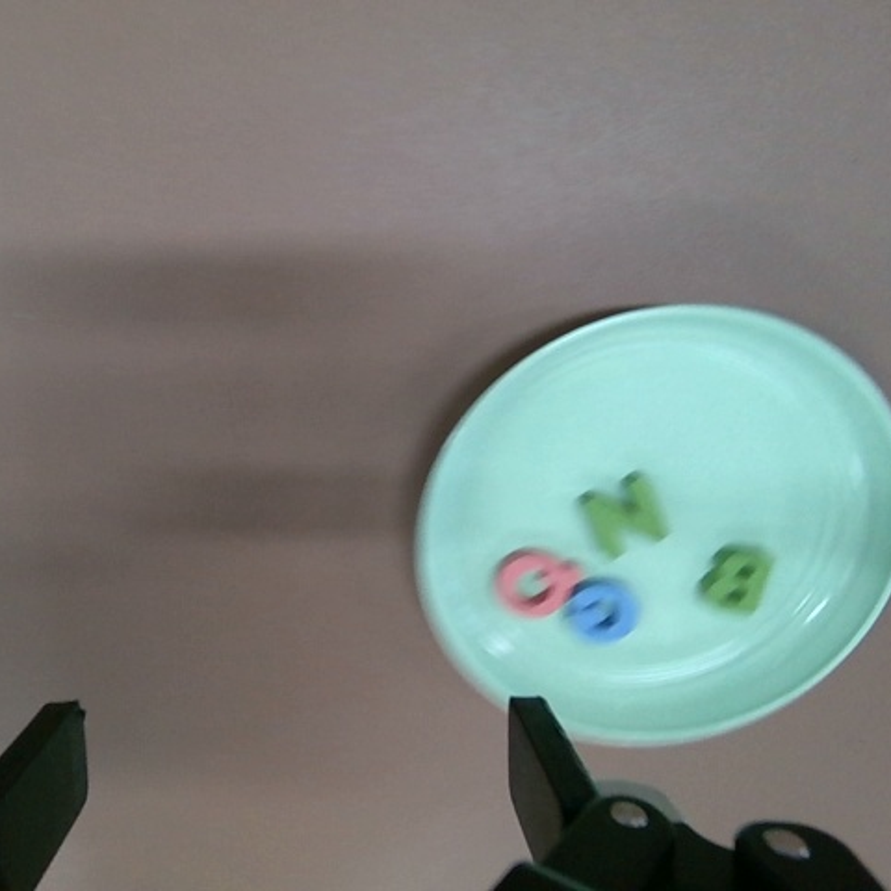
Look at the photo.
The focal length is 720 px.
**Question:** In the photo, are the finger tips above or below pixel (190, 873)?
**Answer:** The finger tips appear above pixel (190, 873) in the photo.

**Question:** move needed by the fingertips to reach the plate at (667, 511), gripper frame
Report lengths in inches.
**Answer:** Approximately 6.1 inches to the right, 0.5 inches up and 6.1 inches forward.

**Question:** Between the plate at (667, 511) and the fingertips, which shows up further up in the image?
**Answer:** The plate at (667, 511) is further up in the image.

